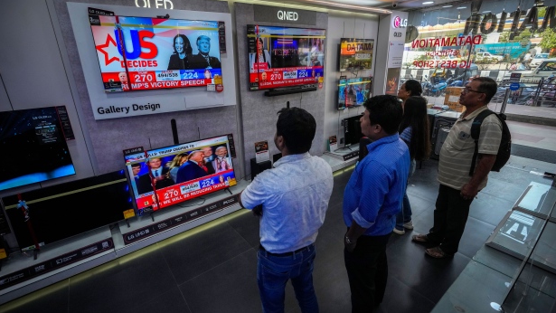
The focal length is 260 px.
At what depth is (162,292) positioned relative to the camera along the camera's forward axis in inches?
88.3

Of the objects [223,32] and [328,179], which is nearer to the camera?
[328,179]

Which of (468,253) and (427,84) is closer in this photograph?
(468,253)

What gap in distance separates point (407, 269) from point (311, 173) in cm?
184

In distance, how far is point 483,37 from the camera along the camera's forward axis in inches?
243

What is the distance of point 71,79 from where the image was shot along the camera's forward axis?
242 centimetres

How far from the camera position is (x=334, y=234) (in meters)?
2.93

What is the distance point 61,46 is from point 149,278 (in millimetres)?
2270

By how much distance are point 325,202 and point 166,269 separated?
1949mm

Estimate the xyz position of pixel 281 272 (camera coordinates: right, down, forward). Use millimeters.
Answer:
(20, 628, 1380)

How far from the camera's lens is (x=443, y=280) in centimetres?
226

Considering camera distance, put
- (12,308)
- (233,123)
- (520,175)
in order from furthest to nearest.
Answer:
(520,175), (233,123), (12,308)

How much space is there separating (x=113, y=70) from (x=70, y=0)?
24.5 inches

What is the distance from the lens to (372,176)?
1325mm

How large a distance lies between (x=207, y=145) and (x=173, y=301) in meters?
1.68

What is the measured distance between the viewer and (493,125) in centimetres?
187

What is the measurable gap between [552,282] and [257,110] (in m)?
3.25

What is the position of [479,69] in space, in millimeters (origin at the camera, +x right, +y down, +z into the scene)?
(5502, -2380, 6971)

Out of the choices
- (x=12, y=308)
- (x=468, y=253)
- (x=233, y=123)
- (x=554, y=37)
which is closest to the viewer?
(x=12, y=308)

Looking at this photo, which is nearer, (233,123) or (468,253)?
(468,253)

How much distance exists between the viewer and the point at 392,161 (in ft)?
4.37

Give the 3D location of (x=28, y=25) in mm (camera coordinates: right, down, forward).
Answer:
(-2102, -1101, 2160)

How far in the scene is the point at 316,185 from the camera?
128cm
